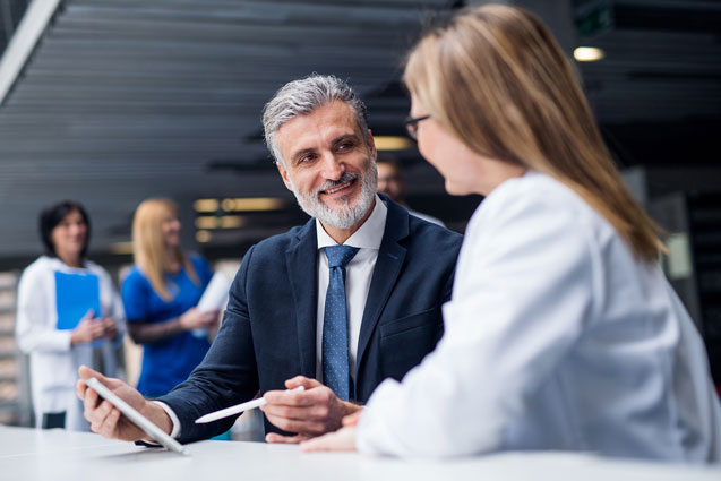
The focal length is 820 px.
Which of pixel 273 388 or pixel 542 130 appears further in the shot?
pixel 273 388

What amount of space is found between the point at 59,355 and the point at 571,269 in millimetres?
3335

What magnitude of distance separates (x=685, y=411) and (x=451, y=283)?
2.82 feet

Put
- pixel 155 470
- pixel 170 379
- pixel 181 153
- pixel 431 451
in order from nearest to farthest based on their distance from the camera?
pixel 431 451
pixel 155 470
pixel 170 379
pixel 181 153

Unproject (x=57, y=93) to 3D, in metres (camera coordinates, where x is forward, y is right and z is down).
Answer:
(6.99, -2.58, -1.25)

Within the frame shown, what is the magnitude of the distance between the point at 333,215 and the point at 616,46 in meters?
5.70

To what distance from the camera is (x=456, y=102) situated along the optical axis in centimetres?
127

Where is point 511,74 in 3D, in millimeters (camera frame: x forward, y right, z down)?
(1268, 232, -256)

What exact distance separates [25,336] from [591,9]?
4205 millimetres

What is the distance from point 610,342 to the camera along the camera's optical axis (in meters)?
1.17

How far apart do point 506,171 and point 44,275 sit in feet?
10.8

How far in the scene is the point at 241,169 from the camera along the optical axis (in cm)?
1147

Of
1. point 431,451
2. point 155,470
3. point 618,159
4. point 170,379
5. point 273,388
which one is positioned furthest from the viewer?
point 170,379

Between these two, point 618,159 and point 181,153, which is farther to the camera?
point 181,153

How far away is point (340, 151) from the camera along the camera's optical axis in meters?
2.14

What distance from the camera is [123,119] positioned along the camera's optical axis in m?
7.98

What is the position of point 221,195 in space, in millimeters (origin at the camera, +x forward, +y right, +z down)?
(13375, -2262, -736)

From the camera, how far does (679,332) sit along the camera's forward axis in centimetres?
123

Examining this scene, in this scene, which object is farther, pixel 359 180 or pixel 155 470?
pixel 359 180

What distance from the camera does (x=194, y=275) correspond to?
4.42 meters

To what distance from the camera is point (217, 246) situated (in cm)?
1856

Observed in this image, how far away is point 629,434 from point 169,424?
104cm

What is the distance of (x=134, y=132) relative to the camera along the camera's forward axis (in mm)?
8555
